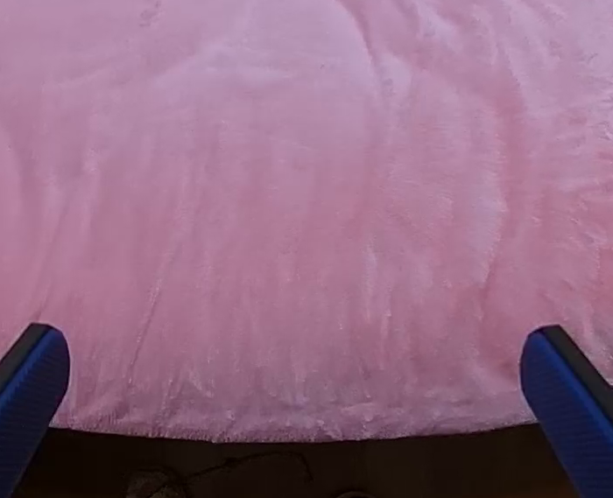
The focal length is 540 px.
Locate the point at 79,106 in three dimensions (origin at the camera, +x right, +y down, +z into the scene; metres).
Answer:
(-0.229, -0.138, 0.491)

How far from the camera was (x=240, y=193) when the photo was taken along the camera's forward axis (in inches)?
17.49

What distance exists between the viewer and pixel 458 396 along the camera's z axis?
41.2 centimetres

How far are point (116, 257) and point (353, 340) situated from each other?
0.208 meters

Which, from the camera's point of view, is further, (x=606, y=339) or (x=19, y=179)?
(x=19, y=179)

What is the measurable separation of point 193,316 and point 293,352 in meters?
0.084

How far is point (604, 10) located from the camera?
1.521 feet

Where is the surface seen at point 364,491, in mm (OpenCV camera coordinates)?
(100, 419, 856)

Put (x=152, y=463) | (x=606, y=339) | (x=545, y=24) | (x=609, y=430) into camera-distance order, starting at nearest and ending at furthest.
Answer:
1. (x=609, y=430)
2. (x=606, y=339)
3. (x=545, y=24)
4. (x=152, y=463)

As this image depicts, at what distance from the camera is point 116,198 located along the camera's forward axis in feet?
1.495

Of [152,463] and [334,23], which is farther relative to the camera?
[152,463]

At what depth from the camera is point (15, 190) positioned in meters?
0.470

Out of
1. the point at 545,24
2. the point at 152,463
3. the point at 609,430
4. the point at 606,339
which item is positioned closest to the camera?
the point at 609,430

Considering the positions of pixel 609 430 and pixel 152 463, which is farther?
pixel 152 463

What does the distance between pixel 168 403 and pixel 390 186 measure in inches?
10.09

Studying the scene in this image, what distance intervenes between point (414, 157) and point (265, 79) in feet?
0.515

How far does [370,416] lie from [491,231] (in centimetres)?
17.6

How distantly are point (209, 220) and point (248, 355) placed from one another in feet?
0.377

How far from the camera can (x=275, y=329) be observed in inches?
16.33

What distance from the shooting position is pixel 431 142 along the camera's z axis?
0.441 meters

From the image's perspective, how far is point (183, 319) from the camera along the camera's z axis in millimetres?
422

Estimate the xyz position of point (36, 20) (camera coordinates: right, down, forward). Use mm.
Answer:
(-323, -262, 538)

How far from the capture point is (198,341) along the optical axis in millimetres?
419
